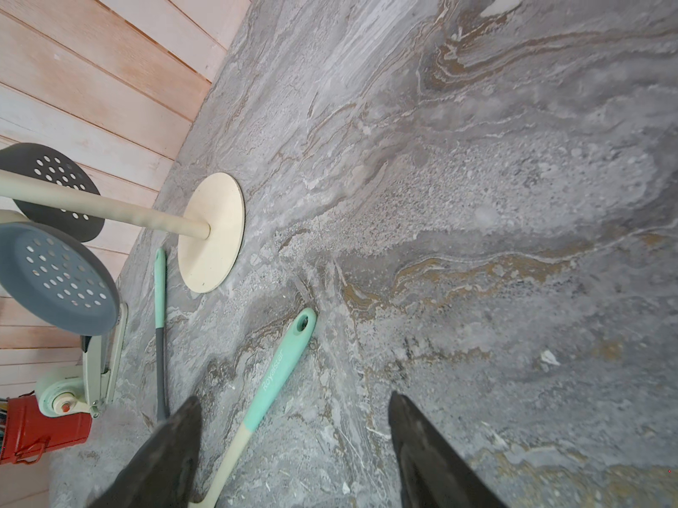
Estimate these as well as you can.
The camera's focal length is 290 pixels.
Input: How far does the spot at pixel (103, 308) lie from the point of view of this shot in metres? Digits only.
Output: 0.198
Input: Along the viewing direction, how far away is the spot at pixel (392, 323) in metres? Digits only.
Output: 0.191
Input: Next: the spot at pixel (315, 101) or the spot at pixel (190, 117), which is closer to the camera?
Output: spot at pixel (315, 101)
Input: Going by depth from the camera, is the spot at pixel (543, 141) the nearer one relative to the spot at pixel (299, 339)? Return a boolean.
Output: True
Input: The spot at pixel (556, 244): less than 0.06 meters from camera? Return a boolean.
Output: False
